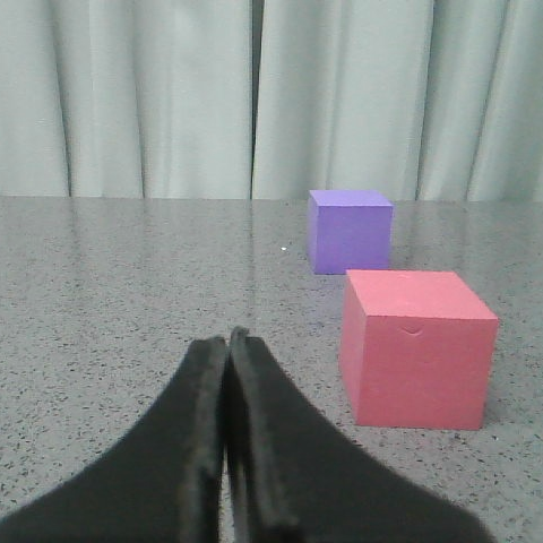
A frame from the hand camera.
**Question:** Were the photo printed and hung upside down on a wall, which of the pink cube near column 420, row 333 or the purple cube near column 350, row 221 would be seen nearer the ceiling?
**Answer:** the pink cube

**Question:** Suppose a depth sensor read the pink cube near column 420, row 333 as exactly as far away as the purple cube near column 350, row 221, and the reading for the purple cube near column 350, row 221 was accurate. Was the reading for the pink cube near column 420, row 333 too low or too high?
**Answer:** too high

